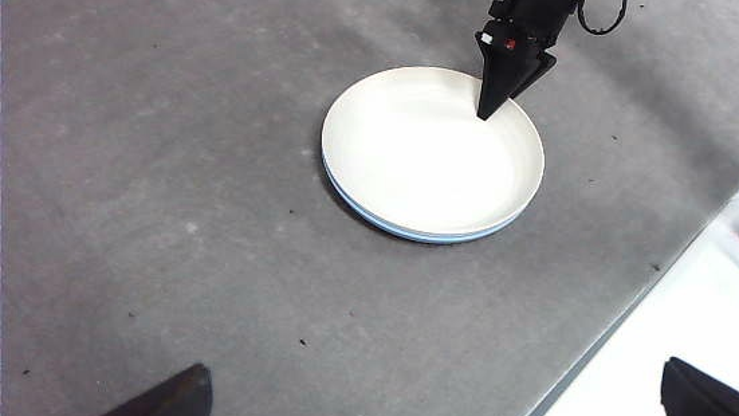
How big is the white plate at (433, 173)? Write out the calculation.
Real span ≈ 20.2 cm
Opposite edges: (323, 127), (539, 181)
Span in pixels = √((539 − 323)² + (181 − 127)²) = 223 px
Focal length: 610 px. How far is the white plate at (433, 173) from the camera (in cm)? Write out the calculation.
Distance = focal length × real span ÷ span in pixels = 610 × 20.2 ÷ 223 = 55.3 cm
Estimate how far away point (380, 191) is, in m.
0.531
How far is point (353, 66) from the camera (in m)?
0.639
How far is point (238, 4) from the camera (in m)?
0.662
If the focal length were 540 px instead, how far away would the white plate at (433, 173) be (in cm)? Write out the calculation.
Distance = focal length × real span ÷ span in pixels = 540 × 20.2 ÷ 223 = 48.9 cm
